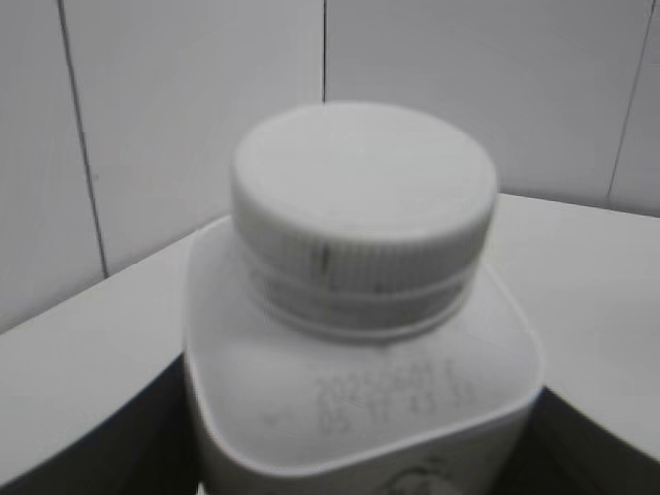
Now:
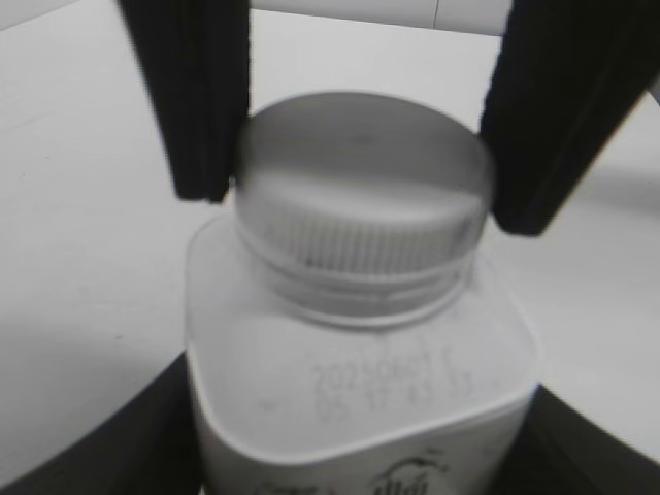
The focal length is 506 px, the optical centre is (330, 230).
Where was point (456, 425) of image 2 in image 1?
moved
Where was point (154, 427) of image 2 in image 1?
on the gripper
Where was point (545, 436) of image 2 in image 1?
on the gripper
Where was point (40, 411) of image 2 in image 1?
out of view
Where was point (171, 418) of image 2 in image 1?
on the gripper
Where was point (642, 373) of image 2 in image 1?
out of view
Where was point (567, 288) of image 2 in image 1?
out of view
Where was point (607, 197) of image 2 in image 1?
out of view
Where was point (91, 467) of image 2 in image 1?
on the gripper
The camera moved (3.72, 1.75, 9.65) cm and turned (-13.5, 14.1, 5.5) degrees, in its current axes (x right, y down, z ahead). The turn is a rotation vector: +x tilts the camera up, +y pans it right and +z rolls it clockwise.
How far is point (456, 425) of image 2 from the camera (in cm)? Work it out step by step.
Same point in image 1: it moved, so can't triangulate
Depth by eye ~ 7.6 cm
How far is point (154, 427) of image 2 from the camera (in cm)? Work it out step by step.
Same point in image 1: it moves with the camera, so can't triangulate
Depth by eye ~ 8.3 cm
